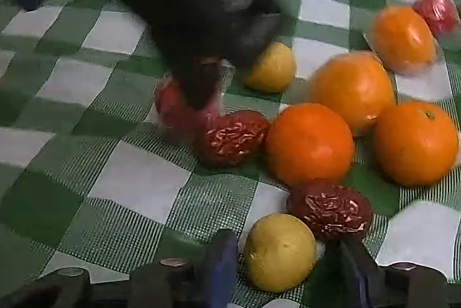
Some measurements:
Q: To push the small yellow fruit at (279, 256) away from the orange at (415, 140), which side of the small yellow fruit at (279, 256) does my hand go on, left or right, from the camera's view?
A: right
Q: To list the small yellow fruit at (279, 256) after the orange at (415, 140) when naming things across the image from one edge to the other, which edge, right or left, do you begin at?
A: right
